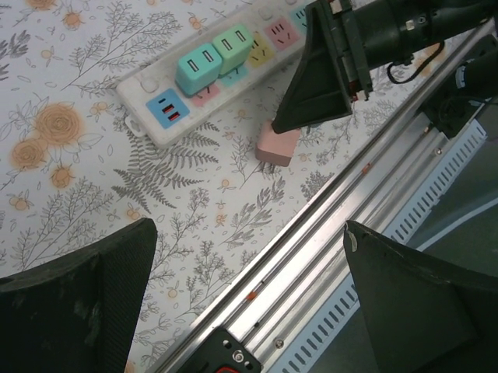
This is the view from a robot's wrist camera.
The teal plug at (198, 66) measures 3.7 cm across.
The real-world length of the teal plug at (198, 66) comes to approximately 5.3 cm.
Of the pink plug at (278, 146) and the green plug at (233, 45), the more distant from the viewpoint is the pink plug.
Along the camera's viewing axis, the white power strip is 31.5 cm out.
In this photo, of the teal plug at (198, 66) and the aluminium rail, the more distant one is the aluminium rail.
